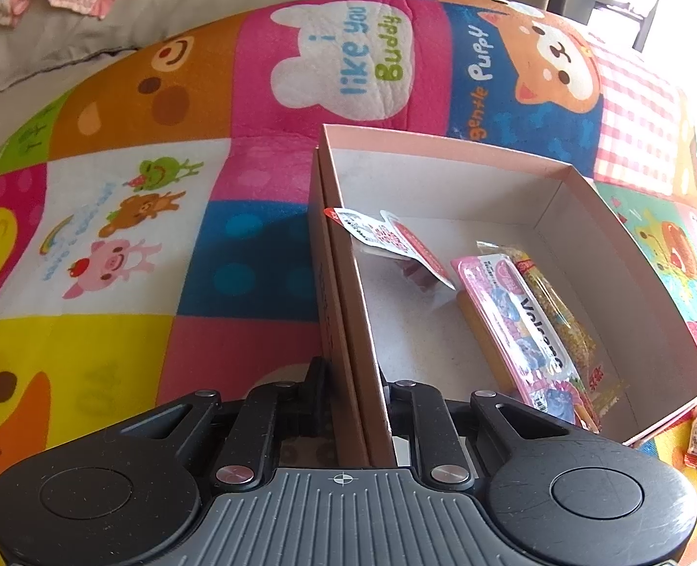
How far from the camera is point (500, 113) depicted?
30.8 centimetres

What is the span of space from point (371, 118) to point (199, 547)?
32.3 cm

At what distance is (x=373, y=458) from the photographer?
88mm

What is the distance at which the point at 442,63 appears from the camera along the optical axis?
11.23 inches

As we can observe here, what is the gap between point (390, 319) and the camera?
18.2 centimetres

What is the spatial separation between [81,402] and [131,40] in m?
0.94

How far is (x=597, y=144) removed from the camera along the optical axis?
1.075 ft

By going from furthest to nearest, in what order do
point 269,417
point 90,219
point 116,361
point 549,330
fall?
1. point 90,219
2. point 549,330
3. point 116,361
4. point 269,417

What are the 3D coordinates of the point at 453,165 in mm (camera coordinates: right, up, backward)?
(67, 75, -217)

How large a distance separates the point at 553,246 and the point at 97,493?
290mm

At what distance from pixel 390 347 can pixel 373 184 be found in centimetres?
10.1

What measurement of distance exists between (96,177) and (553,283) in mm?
385

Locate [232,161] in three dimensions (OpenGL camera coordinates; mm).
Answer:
(-94, 98, -275)

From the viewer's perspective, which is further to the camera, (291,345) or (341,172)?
(341,172)

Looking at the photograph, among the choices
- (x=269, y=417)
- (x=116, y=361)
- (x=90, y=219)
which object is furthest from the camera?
(x=90, y=219)

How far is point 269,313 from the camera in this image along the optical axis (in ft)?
0.60

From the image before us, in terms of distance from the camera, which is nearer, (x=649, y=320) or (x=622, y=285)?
(x=649, y=320)

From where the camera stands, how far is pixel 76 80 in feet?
1.84

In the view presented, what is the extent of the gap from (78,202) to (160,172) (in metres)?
0.09

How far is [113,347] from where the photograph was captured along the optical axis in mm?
157

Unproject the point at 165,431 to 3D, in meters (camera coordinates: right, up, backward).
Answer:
(-0.043, -0.035, -0.073)

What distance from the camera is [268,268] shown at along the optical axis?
201 mm

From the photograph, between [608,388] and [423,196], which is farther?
[423,196]
